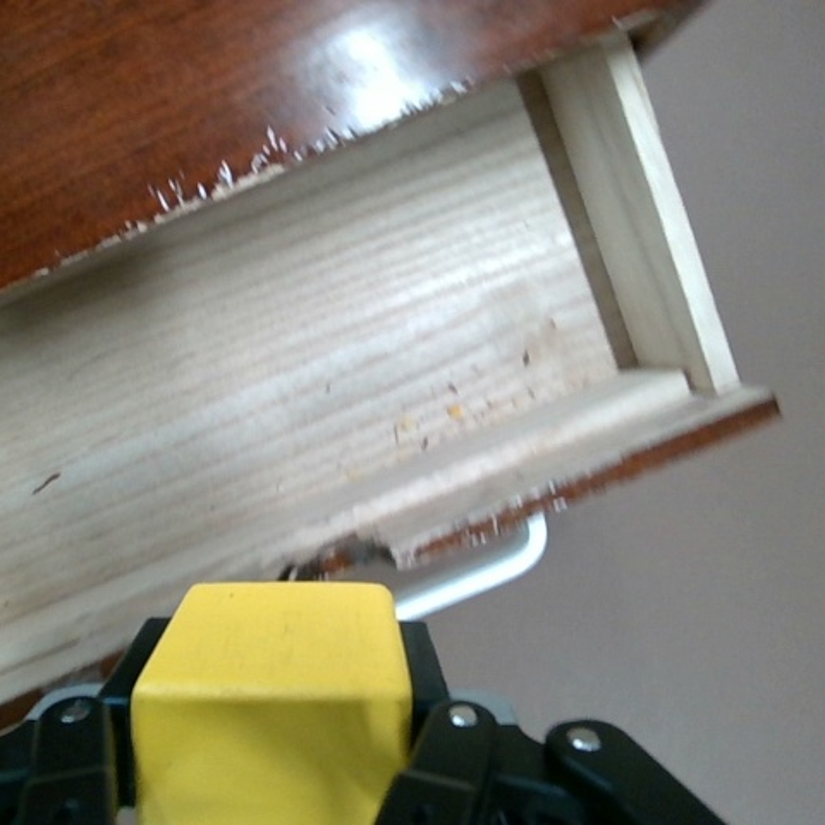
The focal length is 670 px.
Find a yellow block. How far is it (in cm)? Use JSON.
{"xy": [270, 700], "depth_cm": 12.0}
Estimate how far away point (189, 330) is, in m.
0.279
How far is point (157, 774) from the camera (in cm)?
12.2
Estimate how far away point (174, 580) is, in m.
0.265
